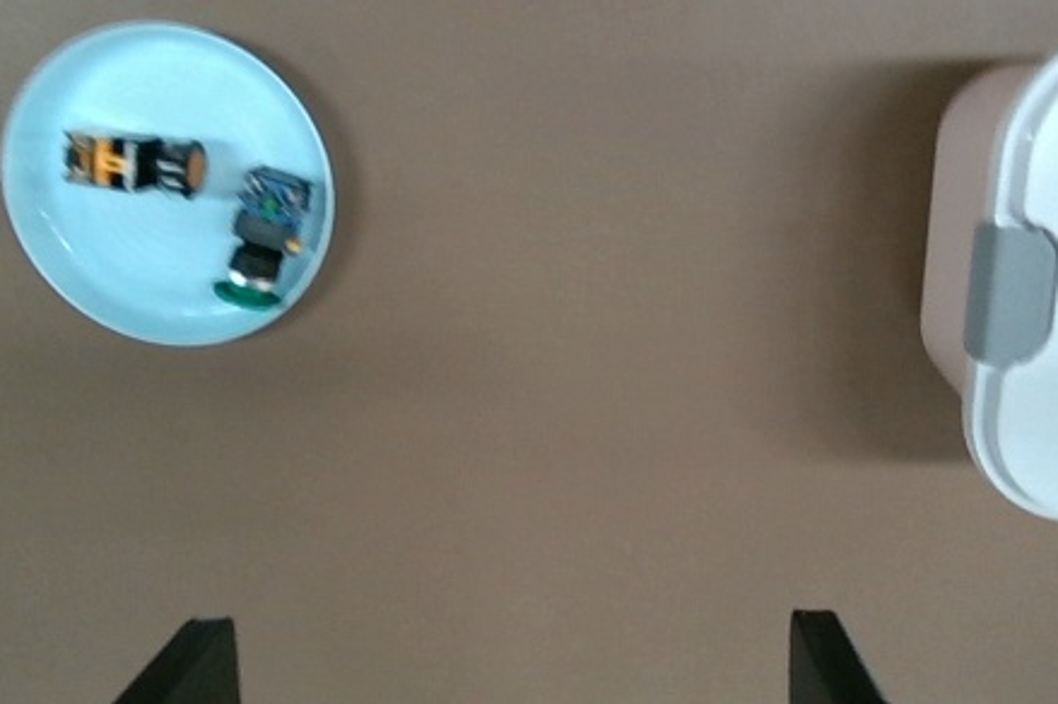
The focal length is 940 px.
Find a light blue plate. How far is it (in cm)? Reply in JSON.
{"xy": [133, 261], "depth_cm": 56.0}
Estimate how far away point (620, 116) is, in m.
0.55
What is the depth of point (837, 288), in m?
0.58
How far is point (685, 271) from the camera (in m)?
0.57
